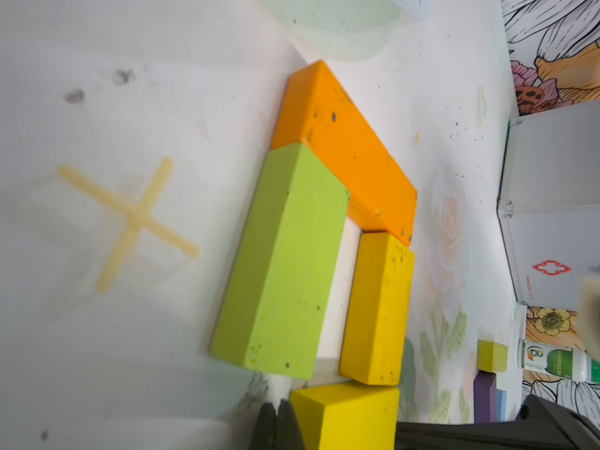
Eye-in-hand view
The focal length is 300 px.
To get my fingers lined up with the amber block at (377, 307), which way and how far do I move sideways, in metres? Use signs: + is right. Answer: 0.040
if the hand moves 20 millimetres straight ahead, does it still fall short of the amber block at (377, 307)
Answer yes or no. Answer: Yes
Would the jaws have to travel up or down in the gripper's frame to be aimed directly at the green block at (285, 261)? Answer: up
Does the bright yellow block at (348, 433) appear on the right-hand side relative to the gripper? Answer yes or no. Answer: Yes
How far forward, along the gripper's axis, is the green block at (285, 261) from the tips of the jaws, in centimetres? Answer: 1.1
